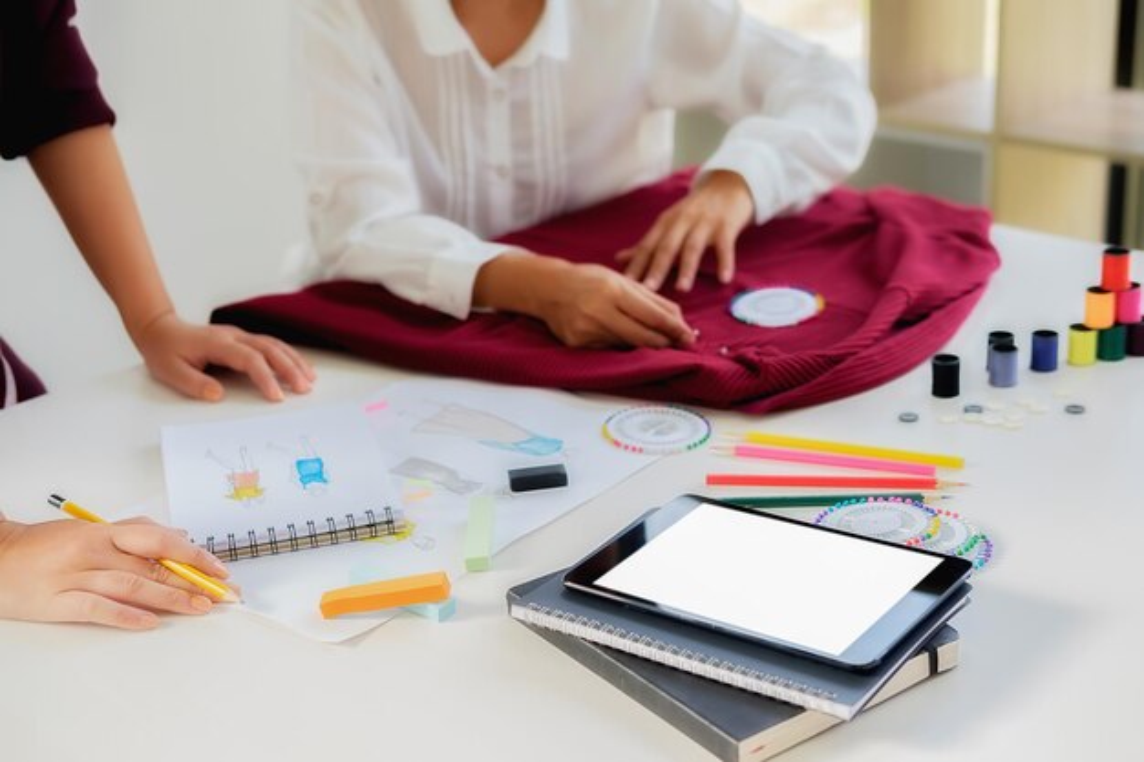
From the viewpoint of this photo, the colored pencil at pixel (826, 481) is 1.544 m away.
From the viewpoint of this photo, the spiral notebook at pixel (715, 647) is 1.321 m away.
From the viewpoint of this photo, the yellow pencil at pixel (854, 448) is 1.590 m away.
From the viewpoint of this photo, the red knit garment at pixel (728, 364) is 1.683 m away.
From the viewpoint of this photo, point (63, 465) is 1.657 m away.
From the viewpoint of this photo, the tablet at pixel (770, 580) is 1.380 m away.
